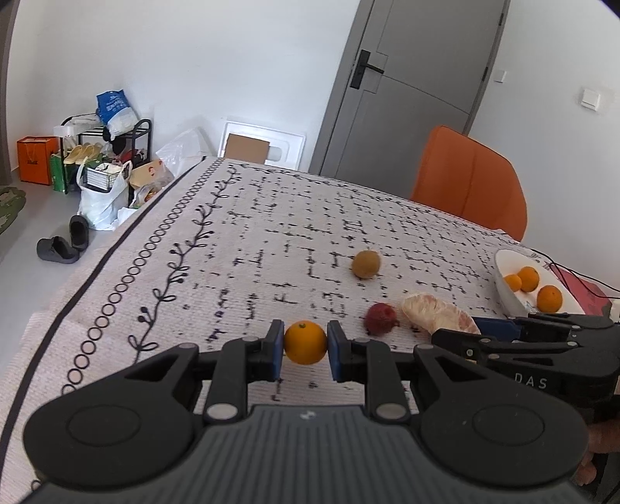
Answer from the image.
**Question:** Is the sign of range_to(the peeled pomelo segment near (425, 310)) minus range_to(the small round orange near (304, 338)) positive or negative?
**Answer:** Positive.

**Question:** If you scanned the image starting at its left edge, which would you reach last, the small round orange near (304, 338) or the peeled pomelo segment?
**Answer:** The peeled pomelo segment.

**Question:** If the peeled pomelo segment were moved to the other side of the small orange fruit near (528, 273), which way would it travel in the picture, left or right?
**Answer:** Right.

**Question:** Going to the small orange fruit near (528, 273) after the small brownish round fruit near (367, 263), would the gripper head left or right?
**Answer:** Right.

